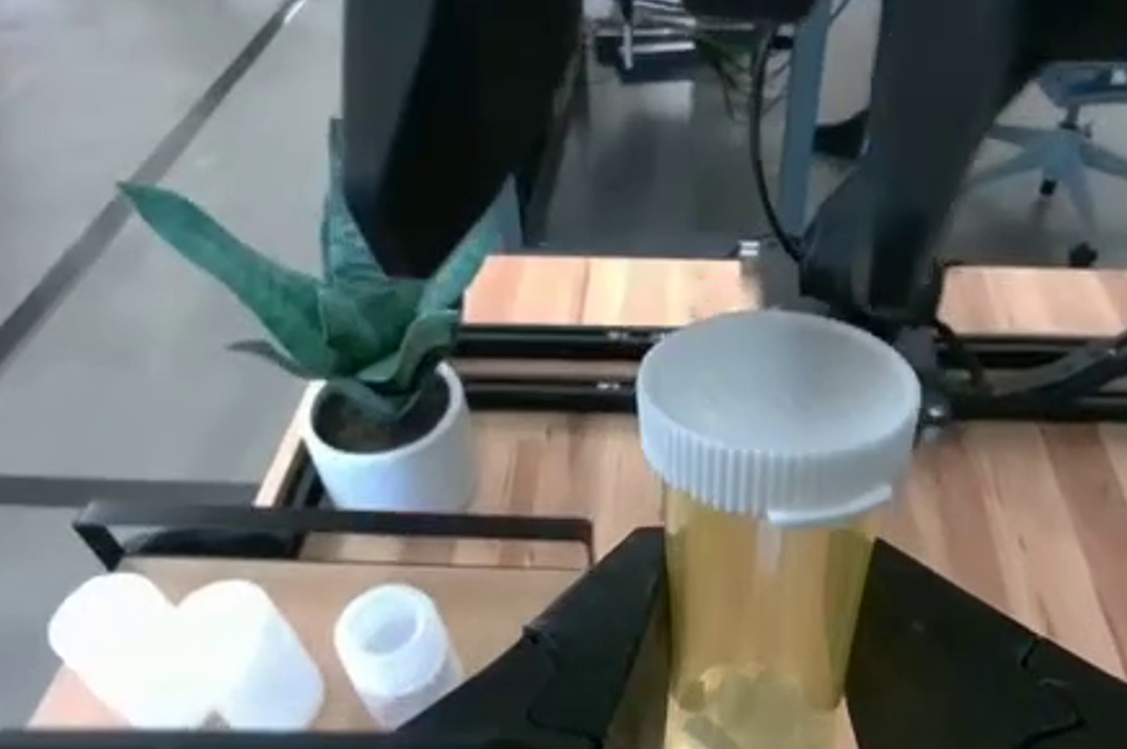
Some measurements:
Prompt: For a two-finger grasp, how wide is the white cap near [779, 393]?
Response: 28 millimeters

